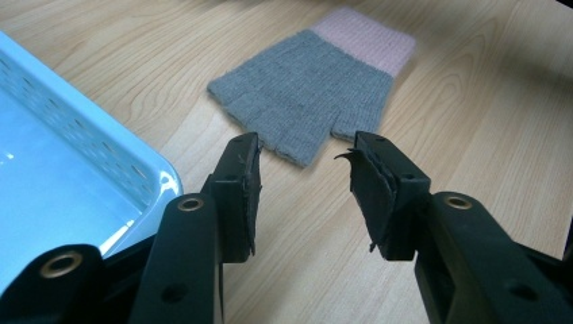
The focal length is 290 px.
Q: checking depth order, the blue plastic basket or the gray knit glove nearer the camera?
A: the blue plastic basket
